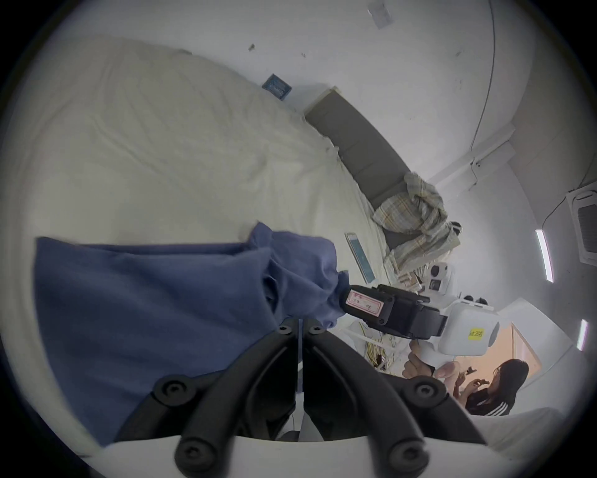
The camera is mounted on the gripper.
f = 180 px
(1) How far is point (391, 131) from where the picture was taken? Give it in centimeters.
Solution: 160.8 centimeters
(2) Tell me the distance from the viewpoint to point (319, 138). Give it in centimeters.
Solution: 83.9 centimeters
(3) What is the distance between the camera and point (226, 325)? Give it in centimeters.
Solution: 13.4 centimeters
(4) What's the z-distance of point (316, 232) from the camera? Give it in centimeters.
Solution: 38.6 centimeters
(5) Is point (447, 216) more in the foreground than point (190, 228)?
Solution: No
